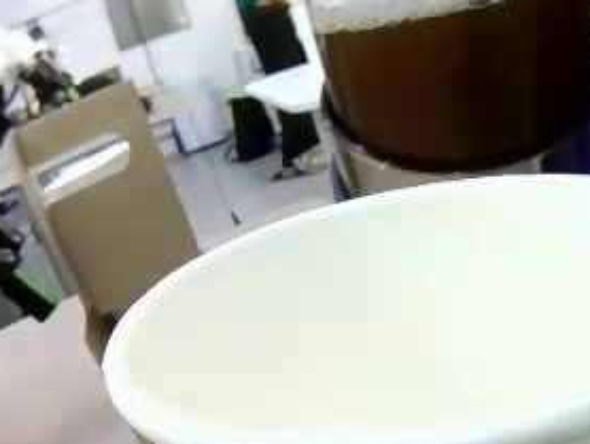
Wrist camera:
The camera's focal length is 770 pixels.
sensor-to-surface at (298, 94) distance - 1.61 meters
sensor-to-surface at (37, 54) distance - 2.14 meters
sensor-to-surface at (285, 190) distance - 4.00 meters
sensor-to-surface at (24, 370) distance - 0.71 meters
